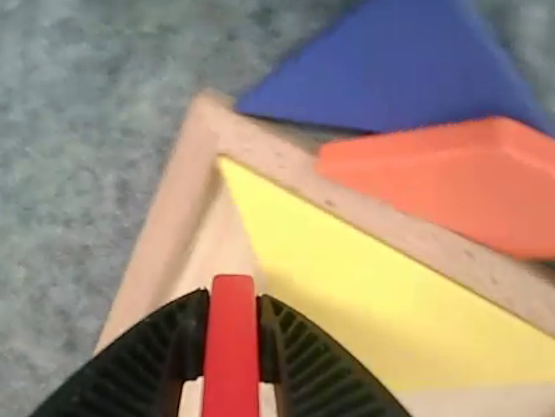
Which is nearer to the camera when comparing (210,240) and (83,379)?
(83,379)

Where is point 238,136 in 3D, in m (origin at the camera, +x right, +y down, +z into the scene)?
(-0.009, -0.017, 0.130)

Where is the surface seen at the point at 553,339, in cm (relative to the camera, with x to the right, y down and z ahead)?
(6.4, 3.1, 13.6)

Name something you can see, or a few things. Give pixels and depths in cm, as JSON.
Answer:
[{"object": "wooden tray", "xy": [168, 215], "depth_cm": 14.4}]

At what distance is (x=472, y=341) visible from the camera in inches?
5.59

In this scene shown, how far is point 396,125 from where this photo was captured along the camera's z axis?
122mm

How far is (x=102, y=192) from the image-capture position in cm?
14.7

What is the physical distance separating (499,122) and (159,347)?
76 mm

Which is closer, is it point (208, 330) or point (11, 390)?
point (208, 330)

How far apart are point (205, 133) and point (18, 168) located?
2.20 inches

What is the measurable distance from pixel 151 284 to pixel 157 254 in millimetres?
10

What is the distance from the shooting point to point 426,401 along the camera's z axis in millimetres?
158

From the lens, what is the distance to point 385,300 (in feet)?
0.465

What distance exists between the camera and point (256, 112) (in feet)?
0.418

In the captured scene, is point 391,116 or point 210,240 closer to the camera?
point 391,116

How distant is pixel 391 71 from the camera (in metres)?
0.115

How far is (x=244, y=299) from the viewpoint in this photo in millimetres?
126

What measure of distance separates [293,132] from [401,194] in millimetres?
28
